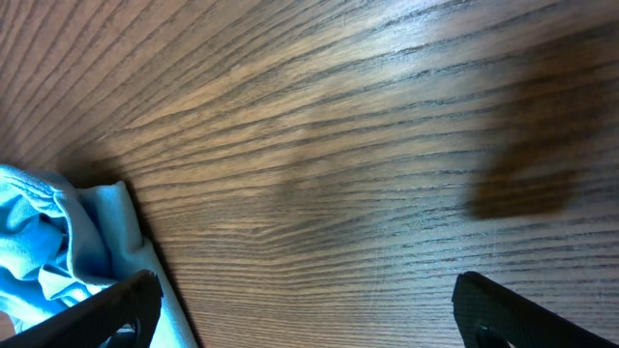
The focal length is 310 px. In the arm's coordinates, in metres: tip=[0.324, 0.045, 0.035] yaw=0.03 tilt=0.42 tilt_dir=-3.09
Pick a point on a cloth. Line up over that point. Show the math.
Cloth: at (75, 247)
Going straight down, the gripper lands at: (350, 213)
Offset right in the picture ~ -0.142 m
Offset up in the picture ~ -0.039 m
Picture right, in the arm's axes = (cos(yaw), sin(yaw)) = (cos(0.03), sin(0.03)) = (1.000, 0.030)
Picture up, in the arm's axes = (-sin(yaw), cos(yaw)) = (-0.030, 1.000)
Move = offset right * picture right + offset up * picture up = -0.142 * (1.000, 0.030) + (-0.039) * (-0.030, 1.000) = (-0.141, -0.043) m
New position = tip + move = (0.324, 0.045) + (-0.141, -0.043) = (0.183, 0.002) m
Distance to move = sqrt((-0.141)**2 + (-0.043)**2) = 0.147 m
Lined up already (within 0.02 m)? 0.147 >= 0.02, so no
